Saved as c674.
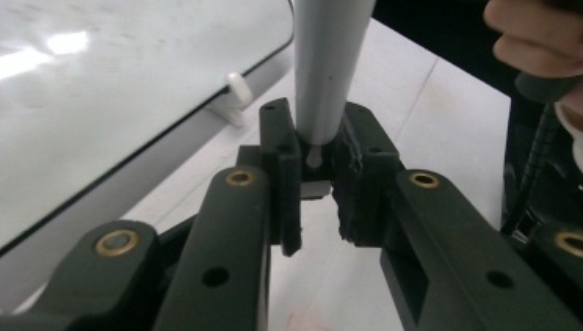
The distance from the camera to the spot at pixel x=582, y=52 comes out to 6.0 in.
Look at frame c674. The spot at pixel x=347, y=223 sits 3.7 in from the camera.
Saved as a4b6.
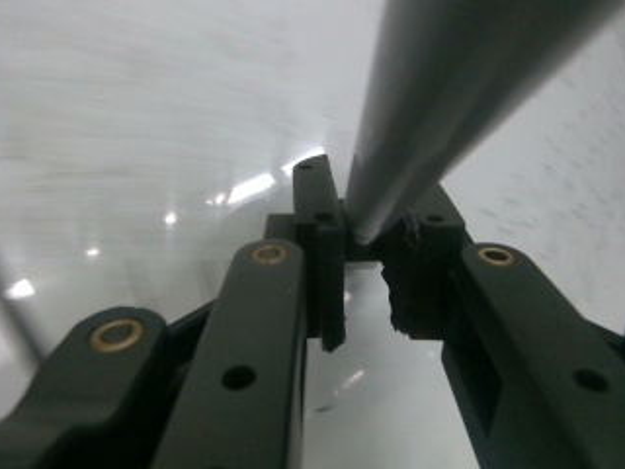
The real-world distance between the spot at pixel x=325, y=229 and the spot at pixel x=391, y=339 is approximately 2.2 in.
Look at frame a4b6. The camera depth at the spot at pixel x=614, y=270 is 7.4 in.
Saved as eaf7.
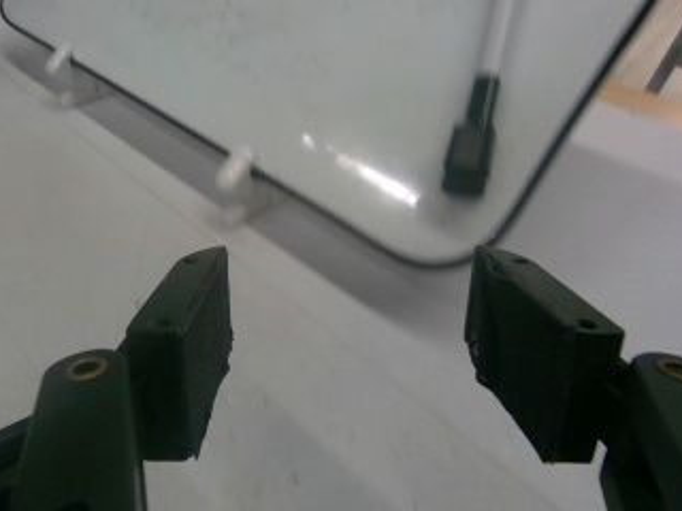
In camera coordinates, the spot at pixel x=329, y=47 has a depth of 8.5 in.
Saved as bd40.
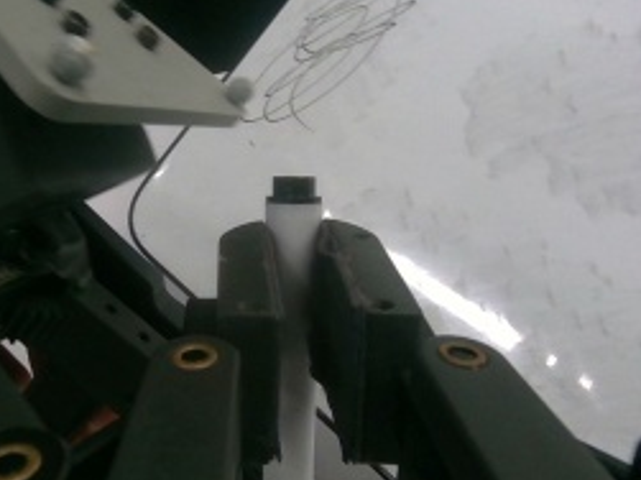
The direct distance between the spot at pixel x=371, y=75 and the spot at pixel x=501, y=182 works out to 3.5 in.
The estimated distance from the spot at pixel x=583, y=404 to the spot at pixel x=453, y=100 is 5.5 in.
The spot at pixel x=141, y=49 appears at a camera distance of 3.9 in.
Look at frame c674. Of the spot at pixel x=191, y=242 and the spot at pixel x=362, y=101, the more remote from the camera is the spot at pixel x=362, y=101.
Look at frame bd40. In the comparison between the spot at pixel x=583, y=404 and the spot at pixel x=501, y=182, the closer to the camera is the spot at pixel x=583, y=404.
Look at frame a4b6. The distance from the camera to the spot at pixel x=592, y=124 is 8.0 in.
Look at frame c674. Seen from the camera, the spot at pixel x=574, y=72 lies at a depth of 6.5 in.
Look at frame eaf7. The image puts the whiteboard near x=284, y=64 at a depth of 8.7 in.
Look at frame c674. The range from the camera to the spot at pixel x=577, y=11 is 5.7 in.
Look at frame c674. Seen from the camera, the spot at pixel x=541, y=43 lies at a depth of 6.3 in.
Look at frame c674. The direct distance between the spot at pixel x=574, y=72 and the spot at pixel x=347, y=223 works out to 6.1 in.
